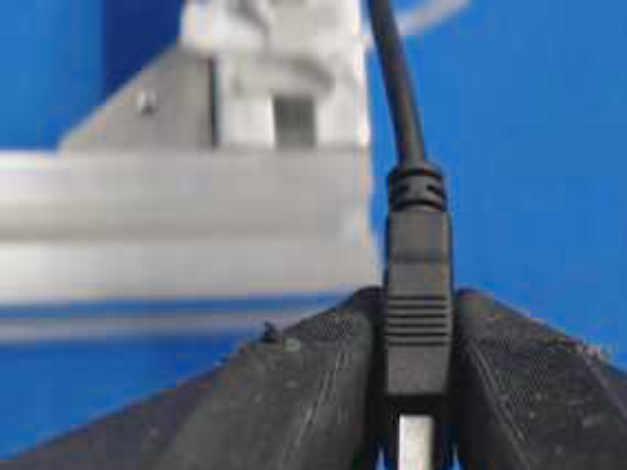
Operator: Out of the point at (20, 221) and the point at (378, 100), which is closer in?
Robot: The point at (20, 221)
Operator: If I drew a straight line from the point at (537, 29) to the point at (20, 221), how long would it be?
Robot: Around 0.128 m
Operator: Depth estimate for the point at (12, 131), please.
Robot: Around 0.297 m
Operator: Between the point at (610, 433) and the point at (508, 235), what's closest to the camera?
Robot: The point at (610, 433)
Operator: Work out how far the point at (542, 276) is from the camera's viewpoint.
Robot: Around 0.295 m
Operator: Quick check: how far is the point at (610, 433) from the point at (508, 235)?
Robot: Around 0.206 m
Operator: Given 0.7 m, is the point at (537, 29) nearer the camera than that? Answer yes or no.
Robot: Yes
